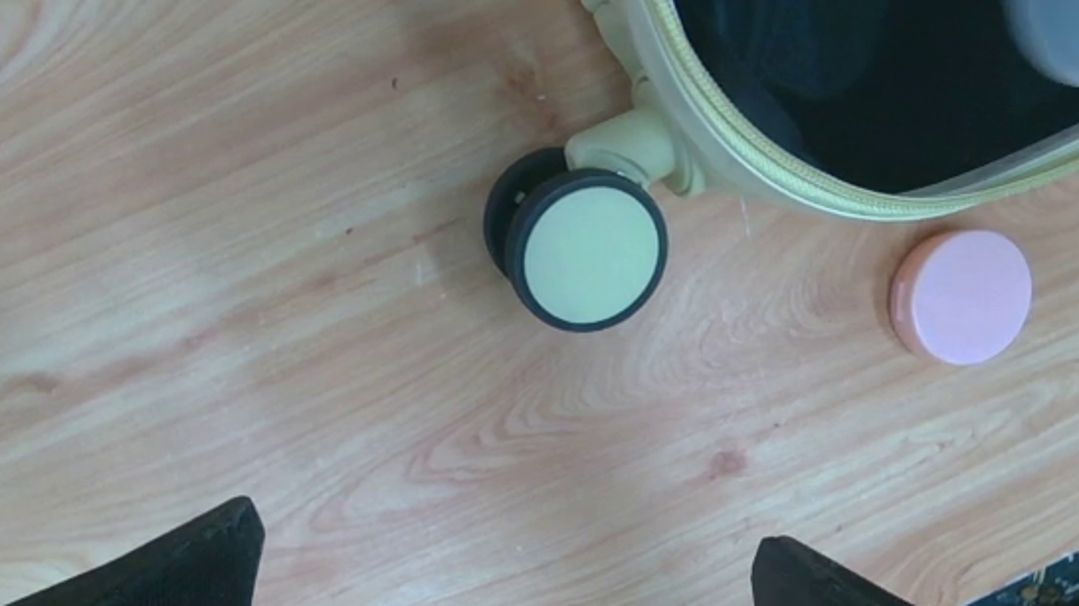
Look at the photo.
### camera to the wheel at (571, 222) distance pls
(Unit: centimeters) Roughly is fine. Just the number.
28

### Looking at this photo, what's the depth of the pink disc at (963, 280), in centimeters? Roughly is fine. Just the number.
34

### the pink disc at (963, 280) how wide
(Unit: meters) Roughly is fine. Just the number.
0.06

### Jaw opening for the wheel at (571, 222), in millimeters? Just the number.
68

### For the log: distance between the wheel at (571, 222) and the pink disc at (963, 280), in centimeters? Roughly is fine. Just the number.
18

